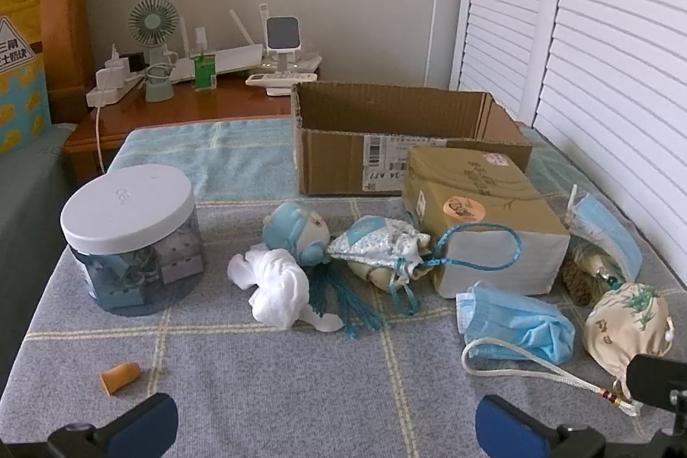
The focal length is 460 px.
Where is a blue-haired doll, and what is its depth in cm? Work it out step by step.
Pixel: (299, 234)
Opposite edges: (276, 208), (353, 312)
Size in pixels = sqrt((353 - 276)**2 + (312 - 208)**2) = 129 px
Physical size ~ 9.3 cm
Depth = focal length * physical size / size in pixels = 460 * 9.3 / 129 = 33.2 cm
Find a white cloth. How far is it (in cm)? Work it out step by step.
Pixel: (275, 286)
Opposite edges: (253, 317), (307, 276)
Size in pixels = sqrt((307 - 253)**2 + (317 - 276)**2) = 68 px
Physical size ~ 4.2 cm
Depth = focal length * physical size / size in pixels = 460 * 4.2 / 68 = 28.4 cm
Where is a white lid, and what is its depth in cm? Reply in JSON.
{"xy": [131, 240], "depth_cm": 26.8}
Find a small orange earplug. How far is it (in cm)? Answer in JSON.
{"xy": [121, 376], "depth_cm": 25.7}
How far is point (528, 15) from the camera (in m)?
0.64
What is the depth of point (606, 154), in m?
0.47
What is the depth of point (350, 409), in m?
0.26
